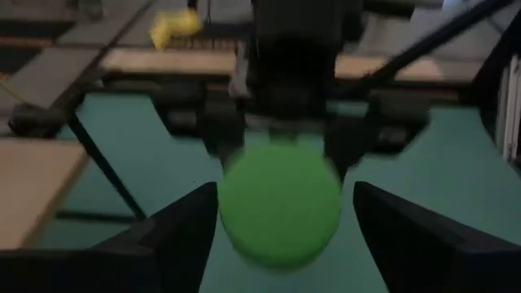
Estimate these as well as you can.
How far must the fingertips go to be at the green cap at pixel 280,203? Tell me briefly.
It's 0.020 m.
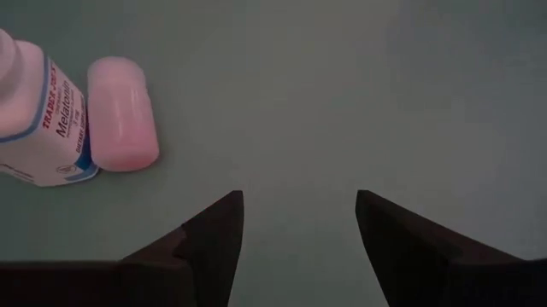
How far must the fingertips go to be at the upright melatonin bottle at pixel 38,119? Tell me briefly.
It's 0.116 m.
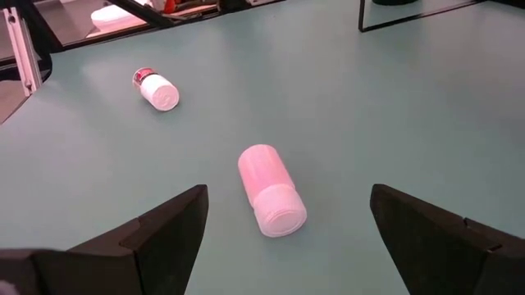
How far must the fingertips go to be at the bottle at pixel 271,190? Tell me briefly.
It's 0.063 m.
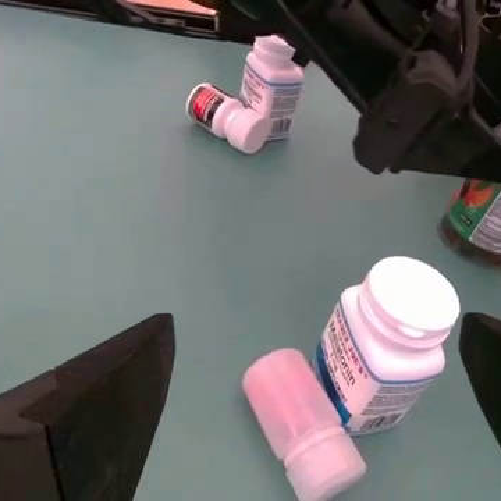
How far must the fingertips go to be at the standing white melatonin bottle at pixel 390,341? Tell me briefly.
It's 0.077 m.
